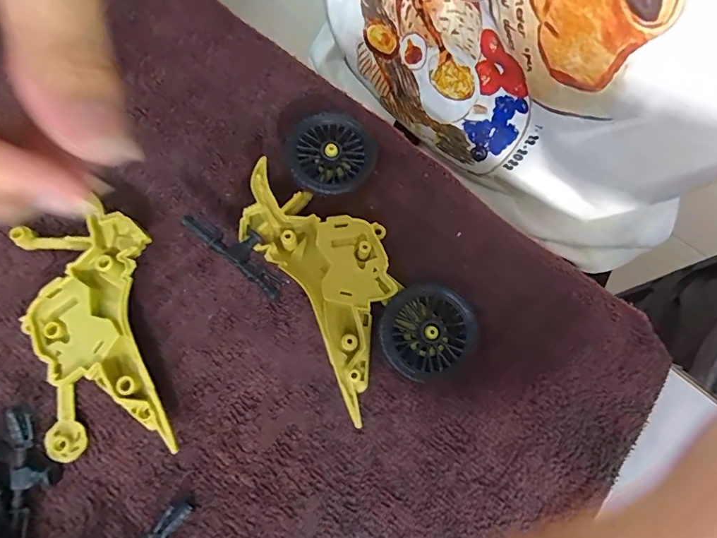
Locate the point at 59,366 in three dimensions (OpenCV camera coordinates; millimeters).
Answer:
(-111, 36, 163)

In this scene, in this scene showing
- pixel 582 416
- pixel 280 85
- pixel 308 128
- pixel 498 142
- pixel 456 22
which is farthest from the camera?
pixel 498 142

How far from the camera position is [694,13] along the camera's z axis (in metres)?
0.150

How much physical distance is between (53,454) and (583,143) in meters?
0.277

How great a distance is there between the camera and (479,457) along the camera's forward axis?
0.513ft

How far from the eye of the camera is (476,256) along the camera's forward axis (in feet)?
0.583

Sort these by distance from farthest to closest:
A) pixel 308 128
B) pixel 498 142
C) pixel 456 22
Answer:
pixel 498 142 → pixel 456 22 → pixel 308 128

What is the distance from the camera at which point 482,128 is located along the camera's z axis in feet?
0.859

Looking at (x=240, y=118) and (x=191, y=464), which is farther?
(x=240, y=118)

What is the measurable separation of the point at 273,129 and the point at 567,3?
137 mm

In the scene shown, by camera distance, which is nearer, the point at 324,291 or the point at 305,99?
the point at 324,291

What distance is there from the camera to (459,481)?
0.507 feet

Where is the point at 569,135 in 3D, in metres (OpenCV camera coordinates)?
(0.117, -0.074, 0.228)

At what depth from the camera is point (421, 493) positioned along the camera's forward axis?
15.5 cm

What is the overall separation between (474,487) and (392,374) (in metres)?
0.050

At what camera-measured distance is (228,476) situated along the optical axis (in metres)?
0.159

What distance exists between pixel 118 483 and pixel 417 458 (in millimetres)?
111

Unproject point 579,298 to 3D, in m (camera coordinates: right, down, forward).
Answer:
(0.095, 0.013, 0.176)

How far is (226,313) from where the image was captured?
0.175 metres

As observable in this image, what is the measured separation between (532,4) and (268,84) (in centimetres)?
12.4

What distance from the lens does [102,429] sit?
0.164m

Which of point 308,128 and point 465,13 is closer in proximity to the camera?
point 308,128

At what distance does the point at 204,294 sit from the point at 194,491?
7.4 cm
